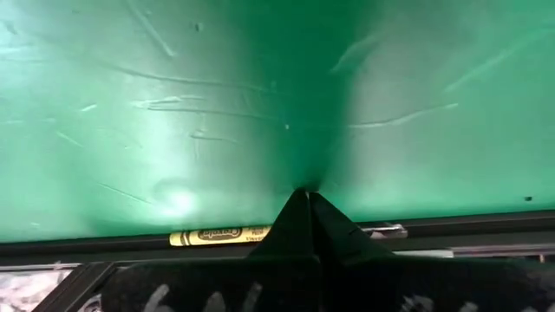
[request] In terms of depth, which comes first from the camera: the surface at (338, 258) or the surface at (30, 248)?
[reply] the surface at (338, 258)
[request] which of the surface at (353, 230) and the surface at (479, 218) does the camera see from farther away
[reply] the surface at (479, 218)
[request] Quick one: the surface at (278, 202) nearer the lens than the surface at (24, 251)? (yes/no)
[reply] yes
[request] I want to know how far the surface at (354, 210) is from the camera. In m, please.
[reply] approximately 0.136 meters
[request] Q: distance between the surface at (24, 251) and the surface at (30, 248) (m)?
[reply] approximately 0.006 meters
